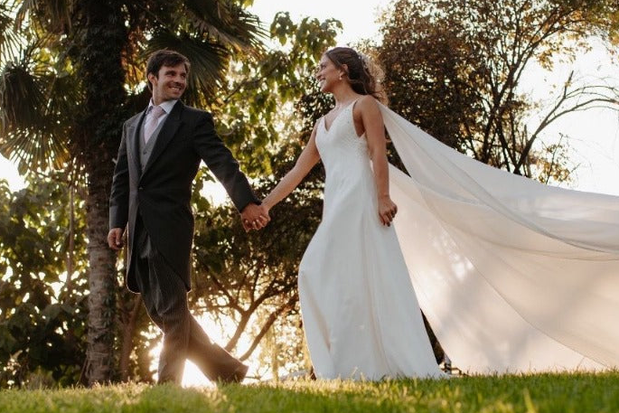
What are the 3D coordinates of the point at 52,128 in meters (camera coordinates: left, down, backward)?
(3.90, -1.18, -13.17)

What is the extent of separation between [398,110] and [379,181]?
10393 millimetres

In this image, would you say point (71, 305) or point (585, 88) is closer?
point (71, 305)

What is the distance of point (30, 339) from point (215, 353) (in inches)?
354

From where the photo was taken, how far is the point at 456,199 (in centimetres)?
741

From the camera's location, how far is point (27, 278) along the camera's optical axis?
15500 millimetres

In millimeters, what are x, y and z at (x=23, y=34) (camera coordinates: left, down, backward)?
(4362, -2629, -13228)

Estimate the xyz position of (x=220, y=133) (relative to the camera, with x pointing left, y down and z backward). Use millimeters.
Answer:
(1700, -1412, -16589)

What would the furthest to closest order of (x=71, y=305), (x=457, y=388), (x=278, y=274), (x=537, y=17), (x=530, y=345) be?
(x=278, y=274) → (x=537, y=17) → (x=71, y=305) → (x=530, y=345) → (x=457, y=388)

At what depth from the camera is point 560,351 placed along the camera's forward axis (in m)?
7.40

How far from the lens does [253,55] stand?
1370 centimetres

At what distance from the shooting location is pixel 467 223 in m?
7.40

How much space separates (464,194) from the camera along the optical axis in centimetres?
752

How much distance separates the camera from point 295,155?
18370 mm

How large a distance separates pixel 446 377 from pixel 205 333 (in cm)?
195

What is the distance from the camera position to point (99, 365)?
1261 cm

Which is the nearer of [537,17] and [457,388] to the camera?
[457,388]

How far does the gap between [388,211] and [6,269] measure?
35.7 feet

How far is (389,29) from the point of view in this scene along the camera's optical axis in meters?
18.3

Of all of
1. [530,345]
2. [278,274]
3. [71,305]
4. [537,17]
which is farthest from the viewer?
[278,274]

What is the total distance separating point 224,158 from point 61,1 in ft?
22.4

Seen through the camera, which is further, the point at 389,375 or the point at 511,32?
the point at 511,32

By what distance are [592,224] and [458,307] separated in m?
1.36
